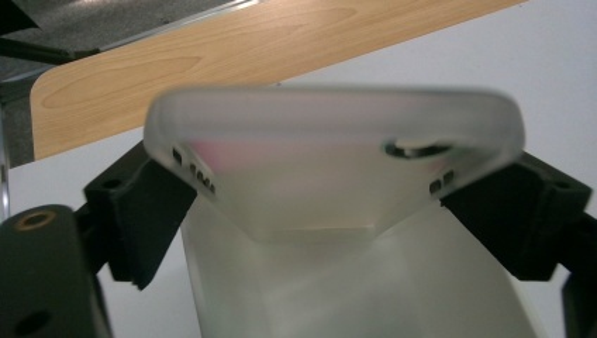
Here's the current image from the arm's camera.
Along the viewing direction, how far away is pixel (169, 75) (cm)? about 25.9 cm
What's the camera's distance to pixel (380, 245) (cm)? about 18.5 cm
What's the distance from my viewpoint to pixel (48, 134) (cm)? about 24.8 cm
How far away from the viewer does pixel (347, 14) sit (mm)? about 269 mm
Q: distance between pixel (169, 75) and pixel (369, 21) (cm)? about 17.9 cm
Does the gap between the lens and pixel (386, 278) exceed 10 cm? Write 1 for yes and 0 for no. 1
